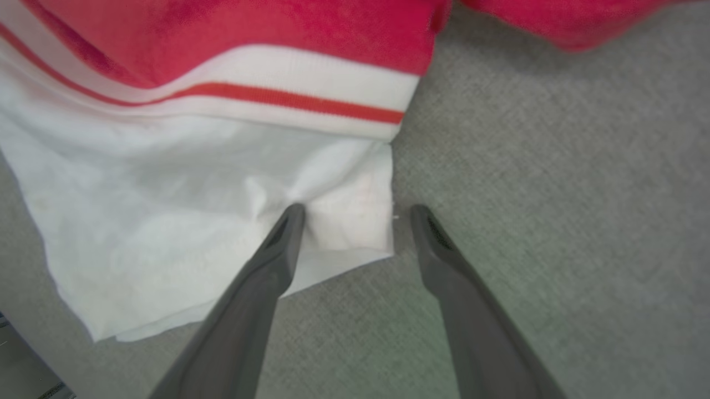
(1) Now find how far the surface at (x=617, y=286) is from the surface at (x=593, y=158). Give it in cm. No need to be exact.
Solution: Approximately 4 cm.
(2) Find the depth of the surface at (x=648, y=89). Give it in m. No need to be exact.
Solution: Around 0.08 m.
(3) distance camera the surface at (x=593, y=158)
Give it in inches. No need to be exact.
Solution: Approximately 3 in.
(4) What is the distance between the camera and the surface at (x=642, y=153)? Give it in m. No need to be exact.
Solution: That's 0.08 m.
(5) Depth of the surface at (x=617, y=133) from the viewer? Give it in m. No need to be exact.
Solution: Looks like 0.08 m.
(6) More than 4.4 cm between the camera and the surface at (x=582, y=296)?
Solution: Yes
